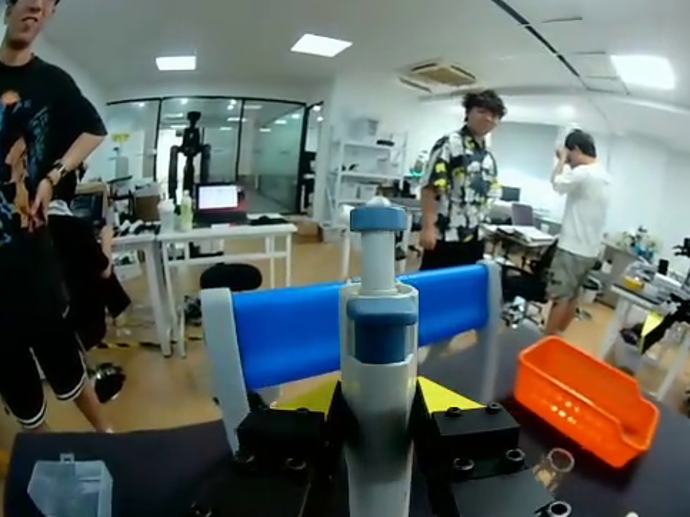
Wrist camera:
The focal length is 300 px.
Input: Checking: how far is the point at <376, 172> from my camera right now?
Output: Approximately 4.88 metres.
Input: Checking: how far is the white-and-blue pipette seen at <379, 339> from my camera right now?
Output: Approximately 0.08 metres.
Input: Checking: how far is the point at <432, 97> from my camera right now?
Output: Approximately 4.54 metres.
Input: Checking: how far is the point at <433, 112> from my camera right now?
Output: Approximately 4.97 metres.
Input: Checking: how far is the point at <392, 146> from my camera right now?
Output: Approximately 4.76 metres.
